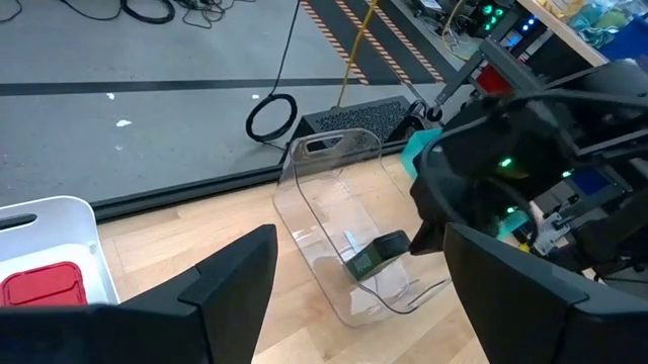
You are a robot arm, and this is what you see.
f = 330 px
Q: How far must I push the gripper forward so the fingertips line up with the red tin at (42, 283), in cm? Just the number.
A: 11.0
Q: Which way, and how far, should the hand shift sideways to be centered on the red tin at (42, 283), in cm?
A: 22.8 left
Q: up or down, gripper frame, gripper line to the red tin at (42, 283), how far
Use cm.
A: 10.0 down
